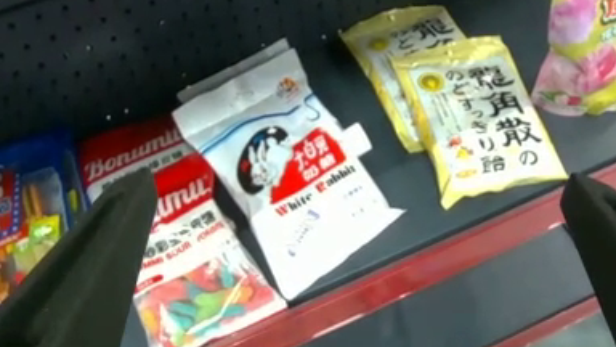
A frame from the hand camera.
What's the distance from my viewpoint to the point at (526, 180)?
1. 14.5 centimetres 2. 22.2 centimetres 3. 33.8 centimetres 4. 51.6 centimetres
4
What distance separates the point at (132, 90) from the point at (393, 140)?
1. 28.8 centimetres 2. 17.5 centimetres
1
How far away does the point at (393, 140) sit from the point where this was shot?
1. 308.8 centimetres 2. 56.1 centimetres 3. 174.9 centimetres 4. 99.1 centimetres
2
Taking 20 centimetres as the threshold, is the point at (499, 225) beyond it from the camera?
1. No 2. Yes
2
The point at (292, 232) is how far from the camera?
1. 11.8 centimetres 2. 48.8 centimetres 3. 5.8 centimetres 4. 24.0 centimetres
2
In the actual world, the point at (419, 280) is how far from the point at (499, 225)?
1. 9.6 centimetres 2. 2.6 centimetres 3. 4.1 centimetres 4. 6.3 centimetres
1
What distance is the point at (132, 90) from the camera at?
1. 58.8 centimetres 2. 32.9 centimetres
1
